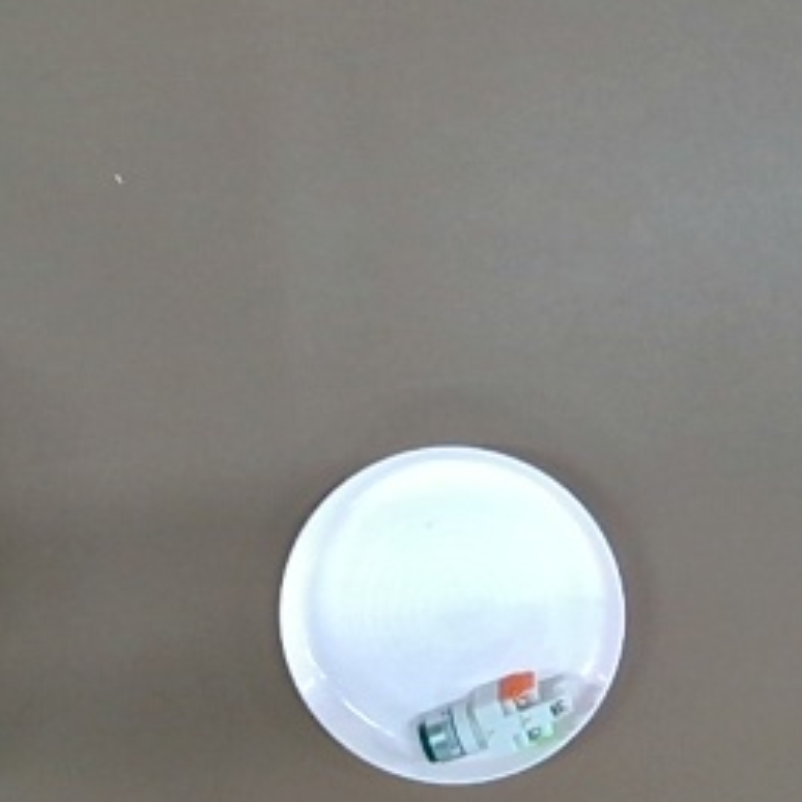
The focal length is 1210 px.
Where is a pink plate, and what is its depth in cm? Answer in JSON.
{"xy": [436, 564], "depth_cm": 65.5}
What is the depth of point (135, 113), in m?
0.63
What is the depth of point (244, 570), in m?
0.66
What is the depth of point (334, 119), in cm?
62.8
